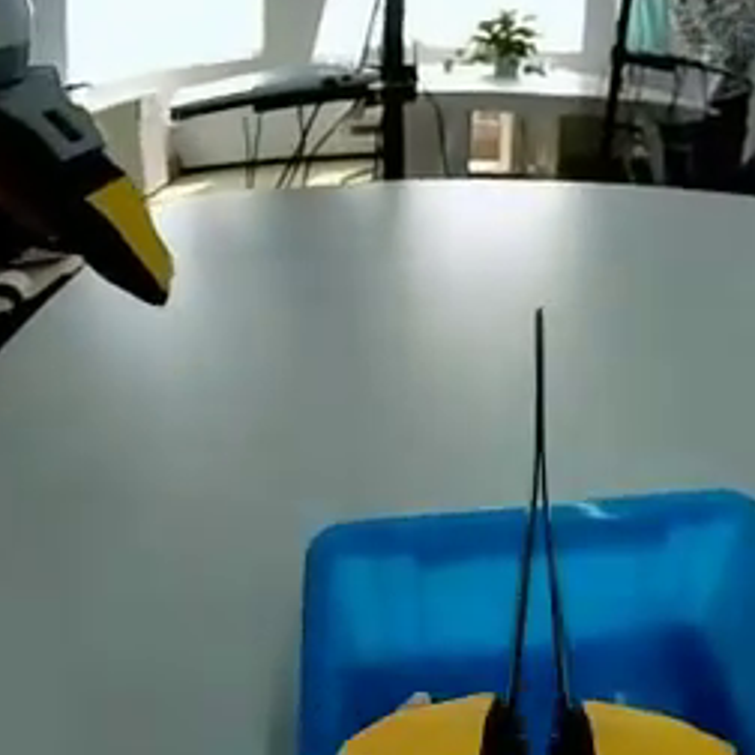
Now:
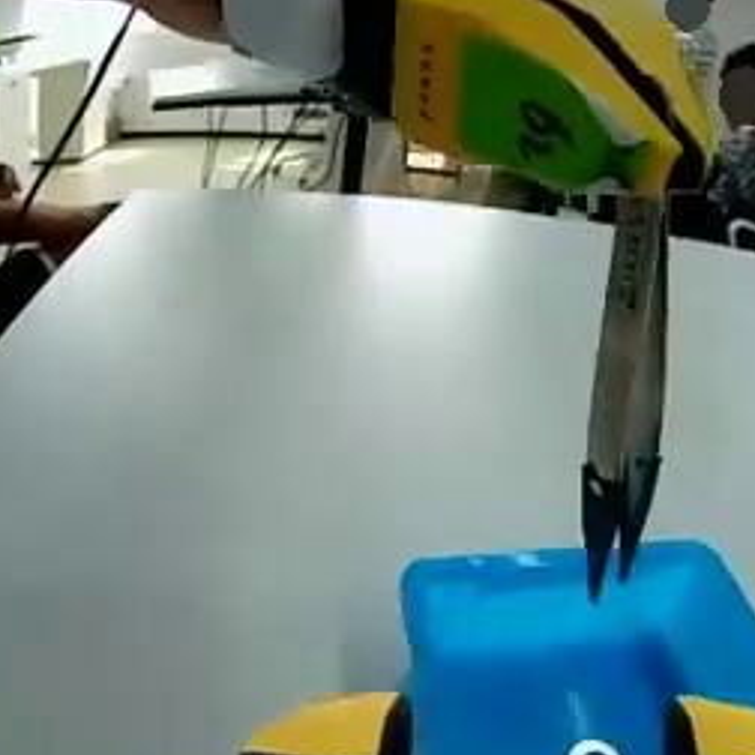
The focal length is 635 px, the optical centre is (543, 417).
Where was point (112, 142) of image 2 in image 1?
[175, 178]
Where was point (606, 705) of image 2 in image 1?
hidden
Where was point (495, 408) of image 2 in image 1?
[529, 371]
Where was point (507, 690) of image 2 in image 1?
hidden
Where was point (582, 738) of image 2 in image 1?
out of view
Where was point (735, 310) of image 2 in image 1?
out of view
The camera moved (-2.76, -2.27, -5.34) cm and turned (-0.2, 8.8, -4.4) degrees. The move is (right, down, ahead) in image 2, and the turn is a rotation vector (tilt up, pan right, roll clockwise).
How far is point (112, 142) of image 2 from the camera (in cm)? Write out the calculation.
In image 1: (175, 178)
Lens distortion: too large to triangulate
Depth by eye: about 341.5 cm
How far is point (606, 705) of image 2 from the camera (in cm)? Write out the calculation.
In image 1: hidden, so can't triangulate
Depth by eye: about 22.5 cm
